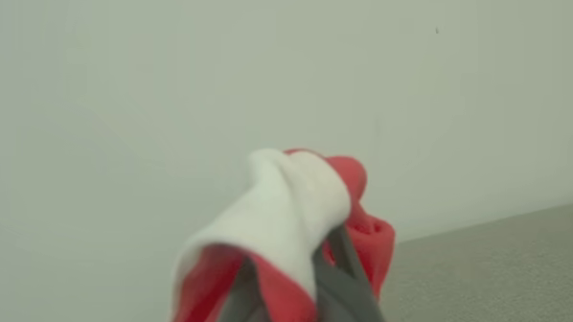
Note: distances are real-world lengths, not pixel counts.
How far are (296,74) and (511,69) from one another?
27.1 cm

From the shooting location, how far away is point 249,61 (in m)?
0.55

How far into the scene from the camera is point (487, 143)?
2.069 ft

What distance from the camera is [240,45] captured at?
0.54 metres

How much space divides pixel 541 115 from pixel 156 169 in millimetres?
499

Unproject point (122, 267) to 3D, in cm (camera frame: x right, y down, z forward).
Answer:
(-21.4, 14.0, 60.8)

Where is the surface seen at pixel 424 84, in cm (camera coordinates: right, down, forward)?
(16.8, -9.1, 58.9)

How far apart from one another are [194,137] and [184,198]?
0.08 m

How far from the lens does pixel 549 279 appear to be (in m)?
0.40

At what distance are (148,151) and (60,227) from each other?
14.9 centimetres

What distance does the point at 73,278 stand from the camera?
602 millimetres

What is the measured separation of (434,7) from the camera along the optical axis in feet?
1.84

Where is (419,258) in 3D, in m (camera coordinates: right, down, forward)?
(0.128, 0.094, 0.454)

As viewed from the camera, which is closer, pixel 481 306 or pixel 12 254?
pixel 481 306

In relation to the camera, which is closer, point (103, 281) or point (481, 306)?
point (481, 306)

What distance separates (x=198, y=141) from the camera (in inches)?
22.39

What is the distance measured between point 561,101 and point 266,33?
1.298 ft

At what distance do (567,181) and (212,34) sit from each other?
52.7cm

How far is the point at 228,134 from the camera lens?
571 mm

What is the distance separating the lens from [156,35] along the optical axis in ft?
1.72
